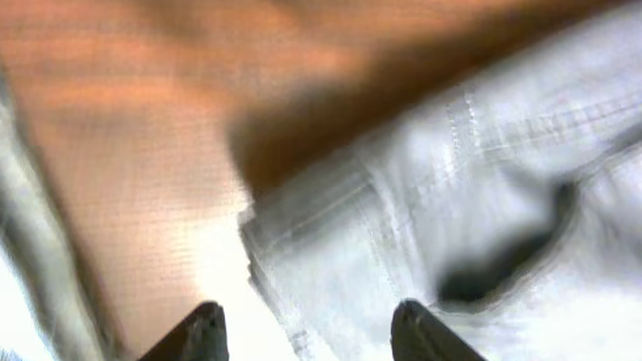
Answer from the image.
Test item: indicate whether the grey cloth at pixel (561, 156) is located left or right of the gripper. right
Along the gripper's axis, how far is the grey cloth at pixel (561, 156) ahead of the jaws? 11.0 centimetres
